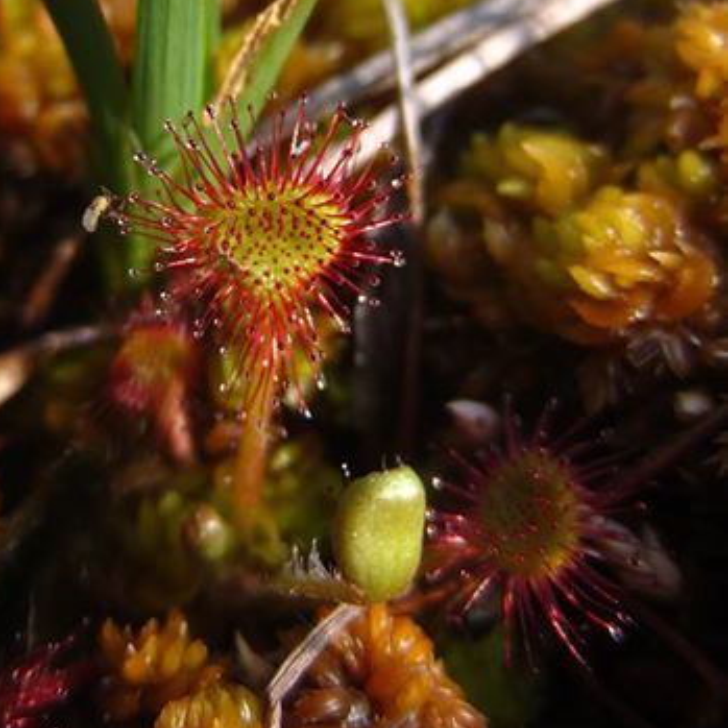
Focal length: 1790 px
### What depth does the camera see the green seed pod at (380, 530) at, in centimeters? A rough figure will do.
Approx. 8 cm

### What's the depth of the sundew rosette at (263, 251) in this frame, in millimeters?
Approx. 89 mm

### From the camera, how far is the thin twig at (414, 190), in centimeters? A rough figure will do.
Approx. 10 cm

